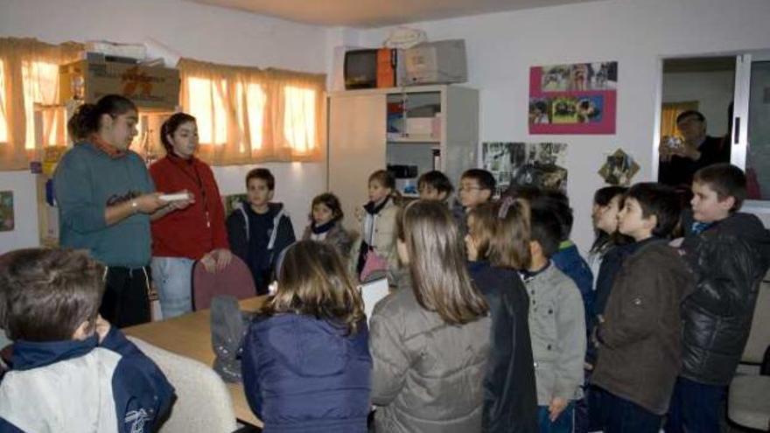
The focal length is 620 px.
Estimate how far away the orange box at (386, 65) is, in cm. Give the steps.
Endpoints: (386, 47), (386, 88)
Physical size ≈ 33.6 cm
Size in pixels = 88 - 47 = 41 px
Distance = focal length · physical size / size in pixels = 620 · 33.6 / 41 = 508.1 cm
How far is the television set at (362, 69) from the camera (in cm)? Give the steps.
Endpoints: (360, 49), (360, 89)
Physical size ≈ 34.3 cm
Size in pixels = 89 - 49 = 40 px
Distance = focal length · physical size / size in pixels = 620 · 34.3 / 40 = 531.6 cm
